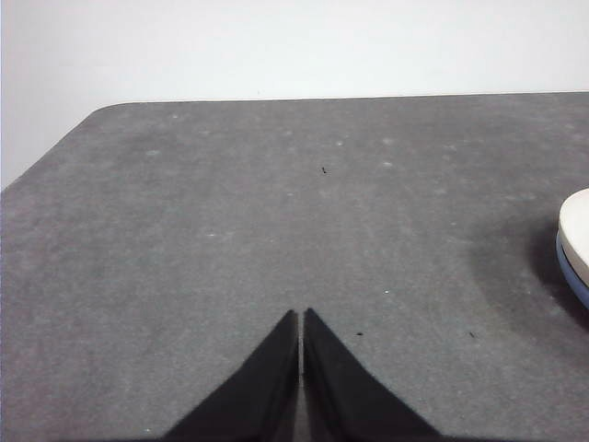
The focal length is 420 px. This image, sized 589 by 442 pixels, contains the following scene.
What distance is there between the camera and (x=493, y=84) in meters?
0.719

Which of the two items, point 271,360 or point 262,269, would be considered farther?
point 262,269

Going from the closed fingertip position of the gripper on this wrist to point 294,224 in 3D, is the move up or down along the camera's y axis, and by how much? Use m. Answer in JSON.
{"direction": "up", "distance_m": 0.027}

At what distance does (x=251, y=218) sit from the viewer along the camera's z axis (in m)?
0.392

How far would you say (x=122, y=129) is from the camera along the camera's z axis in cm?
59.1

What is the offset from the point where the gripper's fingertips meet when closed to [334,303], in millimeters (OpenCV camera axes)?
(23, 29, 173)

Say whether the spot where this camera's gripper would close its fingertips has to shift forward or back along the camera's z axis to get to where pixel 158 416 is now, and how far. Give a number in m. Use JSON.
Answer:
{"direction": "forward", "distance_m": 0.102}

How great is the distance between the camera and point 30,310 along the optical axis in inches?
11.51

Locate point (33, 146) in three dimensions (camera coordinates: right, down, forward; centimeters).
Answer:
(-45.2, -12.6, 70.9)

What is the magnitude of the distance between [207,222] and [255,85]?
37.6 cm

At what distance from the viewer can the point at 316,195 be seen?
0.429 metres

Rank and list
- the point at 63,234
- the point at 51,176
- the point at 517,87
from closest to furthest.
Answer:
1. the point at 63,234
2. the point at 51,176
3. the point at 517,87

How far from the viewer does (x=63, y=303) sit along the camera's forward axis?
298 mm

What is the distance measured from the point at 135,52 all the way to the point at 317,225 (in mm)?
464

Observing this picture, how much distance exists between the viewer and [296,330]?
0.111 metres

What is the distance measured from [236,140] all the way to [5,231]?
0.917ft

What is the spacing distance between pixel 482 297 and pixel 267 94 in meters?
0.513

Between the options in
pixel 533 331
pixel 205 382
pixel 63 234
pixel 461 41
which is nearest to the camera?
pixel 205 382

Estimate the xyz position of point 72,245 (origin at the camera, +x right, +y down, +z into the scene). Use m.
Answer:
(-0.194, 0.020, 0.356)

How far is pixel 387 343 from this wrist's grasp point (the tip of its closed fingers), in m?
0.160

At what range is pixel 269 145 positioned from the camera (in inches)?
21.21

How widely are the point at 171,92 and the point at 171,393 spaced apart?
560 mm

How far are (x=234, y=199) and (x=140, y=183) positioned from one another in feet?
0.365

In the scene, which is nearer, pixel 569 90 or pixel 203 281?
pixel 203 281

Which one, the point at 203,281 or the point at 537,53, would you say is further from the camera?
the point at 537,53

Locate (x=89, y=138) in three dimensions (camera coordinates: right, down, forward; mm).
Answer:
(-284, -111, 564)

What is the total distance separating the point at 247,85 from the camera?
2.254 ft
